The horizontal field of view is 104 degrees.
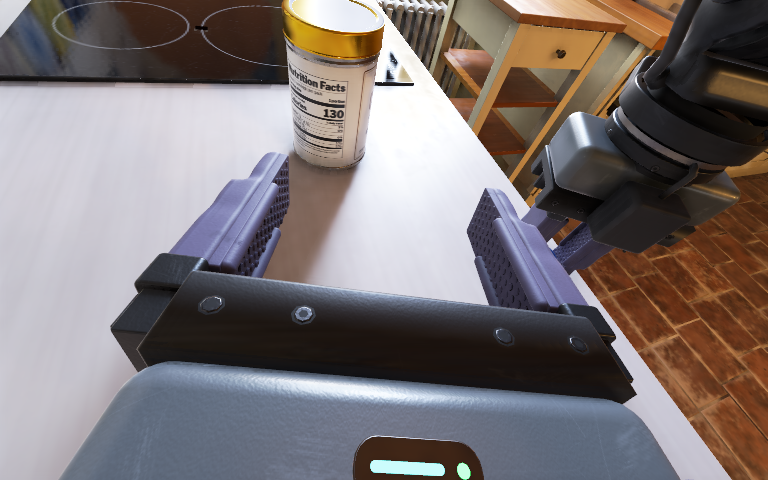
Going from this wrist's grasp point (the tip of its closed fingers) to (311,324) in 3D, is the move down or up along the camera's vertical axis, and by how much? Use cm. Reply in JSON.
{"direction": "down", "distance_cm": 3.9}

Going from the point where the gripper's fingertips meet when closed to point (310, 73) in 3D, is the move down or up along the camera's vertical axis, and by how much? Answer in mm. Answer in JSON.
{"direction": "up", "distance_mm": 111}

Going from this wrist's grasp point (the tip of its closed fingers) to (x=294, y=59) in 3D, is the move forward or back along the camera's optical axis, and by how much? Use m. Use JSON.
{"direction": "forward", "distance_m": 0.088}

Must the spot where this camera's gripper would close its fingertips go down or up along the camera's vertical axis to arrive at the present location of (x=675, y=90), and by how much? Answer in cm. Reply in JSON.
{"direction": "up", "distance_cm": 4.9}

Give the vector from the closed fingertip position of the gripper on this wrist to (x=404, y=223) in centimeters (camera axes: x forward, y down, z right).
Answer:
(13.9, 0.6, 1.9)

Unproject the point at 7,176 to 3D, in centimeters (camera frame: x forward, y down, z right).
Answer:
(24.6, -5.2, -30.9)

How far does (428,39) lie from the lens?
1511mm

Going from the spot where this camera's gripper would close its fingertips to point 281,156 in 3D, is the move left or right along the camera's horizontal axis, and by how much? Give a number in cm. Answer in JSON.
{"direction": "left", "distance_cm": 4.7}

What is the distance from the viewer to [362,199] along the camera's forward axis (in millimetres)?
300

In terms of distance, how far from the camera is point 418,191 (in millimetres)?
321

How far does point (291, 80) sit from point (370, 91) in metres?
0.069

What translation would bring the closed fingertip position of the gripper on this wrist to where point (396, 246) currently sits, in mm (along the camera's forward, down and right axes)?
(121, 28, 11)

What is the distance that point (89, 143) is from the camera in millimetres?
281

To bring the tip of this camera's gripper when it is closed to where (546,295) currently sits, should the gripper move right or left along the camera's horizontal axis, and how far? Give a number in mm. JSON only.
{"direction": "right", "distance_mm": 50}

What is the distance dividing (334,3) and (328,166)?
13.6cm

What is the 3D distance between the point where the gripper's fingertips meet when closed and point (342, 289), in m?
0.091

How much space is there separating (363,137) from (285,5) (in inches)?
4.78

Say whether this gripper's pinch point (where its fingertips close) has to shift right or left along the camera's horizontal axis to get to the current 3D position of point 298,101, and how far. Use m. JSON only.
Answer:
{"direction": "left", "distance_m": 0.077}

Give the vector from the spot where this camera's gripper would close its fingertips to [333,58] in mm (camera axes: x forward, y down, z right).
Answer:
(75, -115, -39)

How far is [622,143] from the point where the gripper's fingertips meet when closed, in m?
0.137
